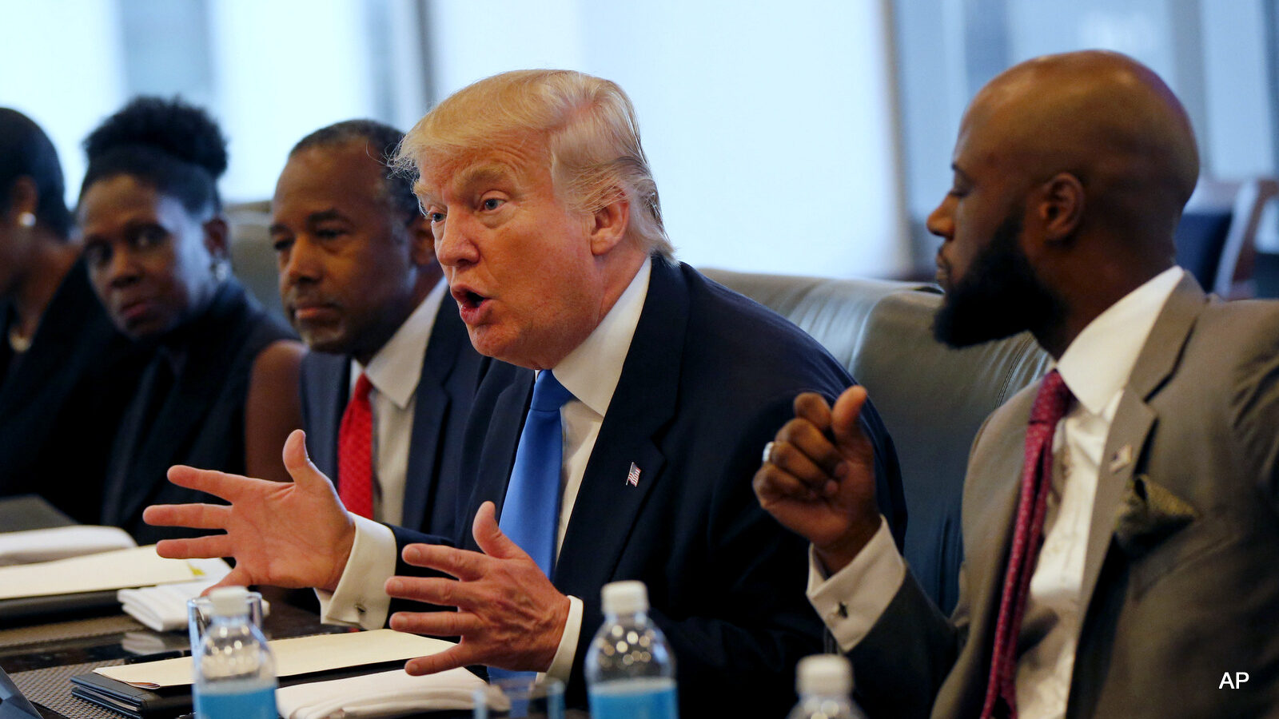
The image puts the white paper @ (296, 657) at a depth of 170 cm.
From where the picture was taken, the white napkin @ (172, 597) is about 195 cm away.
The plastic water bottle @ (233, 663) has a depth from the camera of 139 cm.
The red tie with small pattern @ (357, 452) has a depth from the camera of 224 cm.
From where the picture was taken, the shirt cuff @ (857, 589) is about 149 cm away.
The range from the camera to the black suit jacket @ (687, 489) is 166 cm.
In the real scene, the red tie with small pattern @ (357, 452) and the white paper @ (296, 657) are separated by 56 cm, point to point.
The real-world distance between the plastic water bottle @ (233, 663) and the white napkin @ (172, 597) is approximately 59 cm.
